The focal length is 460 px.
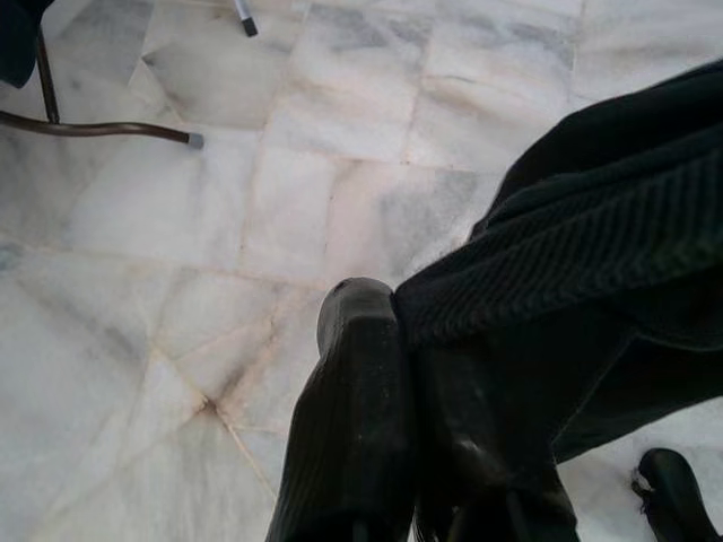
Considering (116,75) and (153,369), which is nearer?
(153,369)

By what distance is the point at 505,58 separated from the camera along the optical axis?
0.877 m

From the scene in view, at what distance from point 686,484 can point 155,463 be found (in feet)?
2.462

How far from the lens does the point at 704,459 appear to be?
0.627m

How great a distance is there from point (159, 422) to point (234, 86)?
2.074 ft

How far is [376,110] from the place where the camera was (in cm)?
85.6

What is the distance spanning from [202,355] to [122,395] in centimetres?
14.1

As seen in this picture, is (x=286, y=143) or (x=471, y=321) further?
(x=286, y=143)

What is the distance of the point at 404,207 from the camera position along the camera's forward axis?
0.788 m

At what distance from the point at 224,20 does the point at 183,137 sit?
31.4 cm

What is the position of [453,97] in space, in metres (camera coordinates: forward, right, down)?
(0.855, 0.163, -0.323)

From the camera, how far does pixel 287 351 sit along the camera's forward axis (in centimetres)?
72.7

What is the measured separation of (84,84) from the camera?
2.997 ft

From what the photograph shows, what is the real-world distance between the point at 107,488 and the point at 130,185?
1.689ft

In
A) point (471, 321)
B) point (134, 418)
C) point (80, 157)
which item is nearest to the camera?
point (471, 321)

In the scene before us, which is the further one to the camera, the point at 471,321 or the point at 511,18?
the point at 511,18

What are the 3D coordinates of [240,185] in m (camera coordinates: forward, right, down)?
(0.824, -0.230, -0.151)

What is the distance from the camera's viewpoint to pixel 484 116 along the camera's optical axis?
83.8 cm

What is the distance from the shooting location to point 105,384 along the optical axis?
0.731 metres

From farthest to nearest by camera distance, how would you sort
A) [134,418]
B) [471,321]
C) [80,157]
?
[80,157], [134,418], [471,321]

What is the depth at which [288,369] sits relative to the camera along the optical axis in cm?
71.9

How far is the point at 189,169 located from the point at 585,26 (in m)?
0.816

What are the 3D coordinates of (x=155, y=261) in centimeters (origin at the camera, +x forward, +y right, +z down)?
(79.2, -37.1, -1.3)
